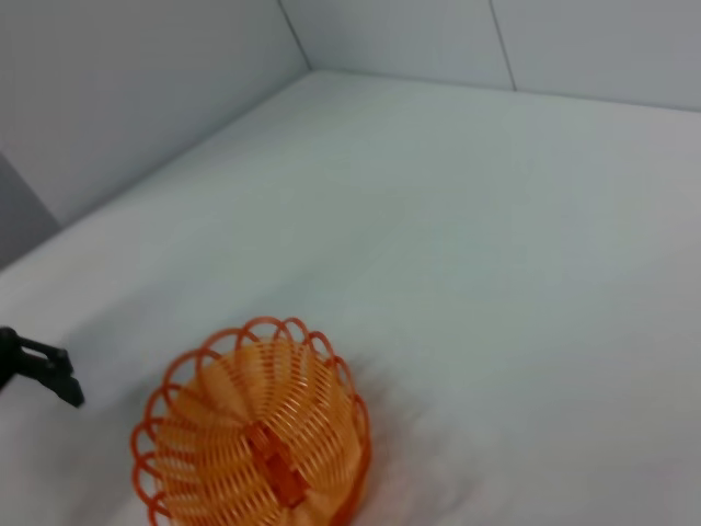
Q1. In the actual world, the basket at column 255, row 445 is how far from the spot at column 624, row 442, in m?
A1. 0.196

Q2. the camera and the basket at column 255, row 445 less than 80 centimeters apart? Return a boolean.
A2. True

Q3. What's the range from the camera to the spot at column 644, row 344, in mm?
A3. 338

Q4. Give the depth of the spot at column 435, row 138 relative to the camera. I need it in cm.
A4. 60.9

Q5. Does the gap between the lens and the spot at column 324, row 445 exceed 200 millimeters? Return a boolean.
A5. True

